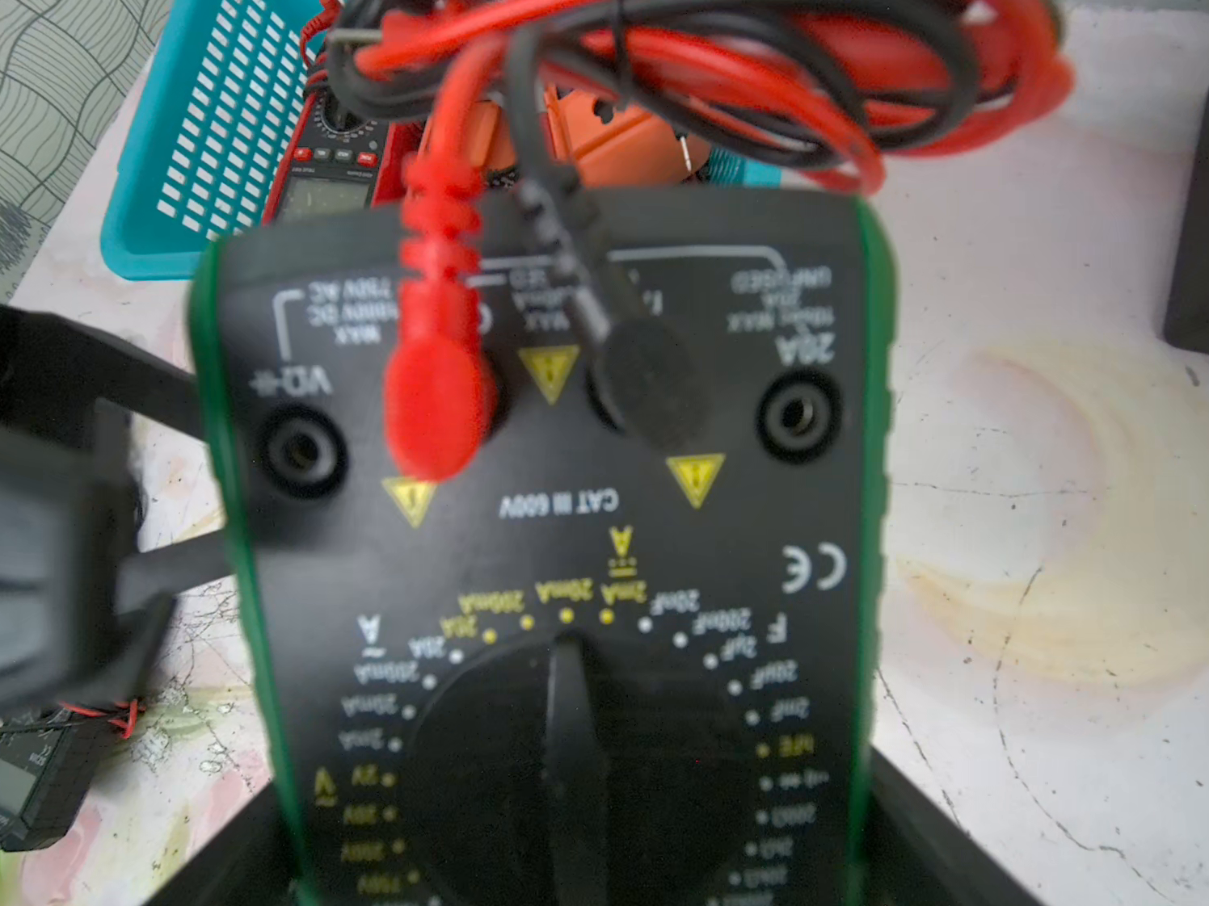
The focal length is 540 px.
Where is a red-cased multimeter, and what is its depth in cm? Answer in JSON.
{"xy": [340, 170], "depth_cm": 33.1}
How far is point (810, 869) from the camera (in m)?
0.070
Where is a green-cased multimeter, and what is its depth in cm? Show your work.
Pixel: (566, 644)
Endpoints: (236, 570), (880, 570)
Apparent size = 880 − 236 = 644 px
Actual size ≈ 7.6 cm
Distance = focal length × actual size ÷ apparent size = 540 × 7.6 ÷ 644 = 6.4 cm
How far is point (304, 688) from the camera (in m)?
0.065
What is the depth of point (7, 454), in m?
0.042
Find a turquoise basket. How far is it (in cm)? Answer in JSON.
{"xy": [216, 113], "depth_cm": 33.7}
